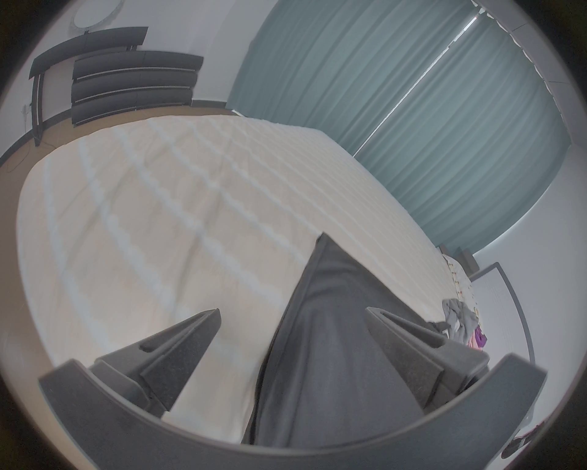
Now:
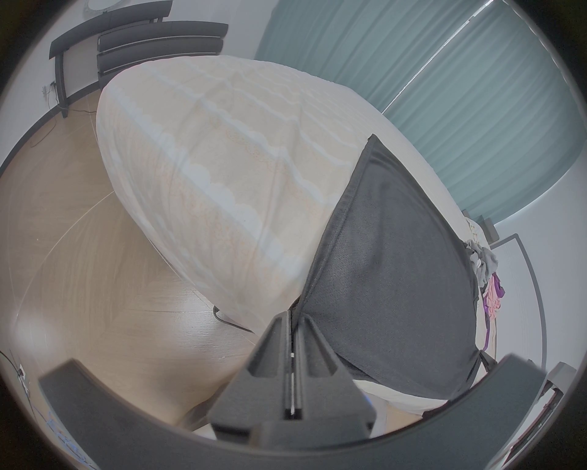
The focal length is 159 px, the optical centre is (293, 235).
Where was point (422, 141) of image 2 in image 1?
[396, 180]
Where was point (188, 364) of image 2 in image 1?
out of view
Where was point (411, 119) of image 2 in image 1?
[384, 159]
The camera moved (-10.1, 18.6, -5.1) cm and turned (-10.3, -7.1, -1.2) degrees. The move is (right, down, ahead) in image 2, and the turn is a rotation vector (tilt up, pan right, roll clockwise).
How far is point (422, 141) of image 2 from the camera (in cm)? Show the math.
Same point in image 1: (396, 180)
Lens distortion: too large to triangulate
Estimated depth ~ 106.2 cm
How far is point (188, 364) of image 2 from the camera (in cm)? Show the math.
Same point in image 1: out of view, so can't triangulate
Estimated depth ~ 31.6 cm
